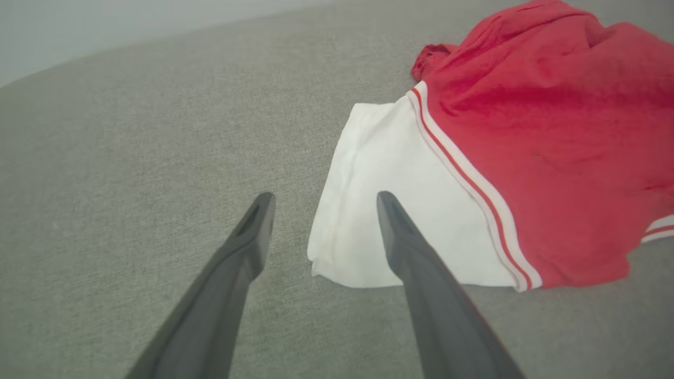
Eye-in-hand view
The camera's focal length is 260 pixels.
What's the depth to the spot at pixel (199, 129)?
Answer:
I'd estimate 21.4 centimetres.
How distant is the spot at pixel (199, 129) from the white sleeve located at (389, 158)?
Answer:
Around 15.9 centimetres, point to point.
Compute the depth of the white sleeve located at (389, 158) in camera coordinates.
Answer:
It's roughly 19.0 centimetres from the lens.
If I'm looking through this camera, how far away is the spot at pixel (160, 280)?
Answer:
Its depth is about 15.4 centimetres.
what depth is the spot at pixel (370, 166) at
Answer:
The camera is 18.8 centimetres from the spot at pixel (370, 166).
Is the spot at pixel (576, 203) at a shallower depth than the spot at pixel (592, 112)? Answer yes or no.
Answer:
yes
